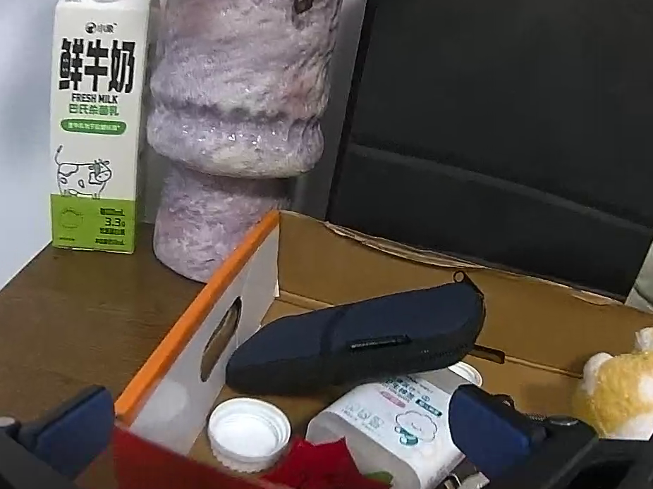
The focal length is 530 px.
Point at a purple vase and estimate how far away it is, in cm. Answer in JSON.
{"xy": [238, 79], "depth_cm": 32.1}
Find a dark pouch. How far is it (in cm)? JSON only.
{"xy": [407, 330], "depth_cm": 24.1}
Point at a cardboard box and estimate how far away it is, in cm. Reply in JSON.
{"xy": [297, 263], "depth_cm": 38.3}
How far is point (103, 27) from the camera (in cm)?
33.9
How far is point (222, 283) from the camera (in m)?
0.274
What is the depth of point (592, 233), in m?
0.347
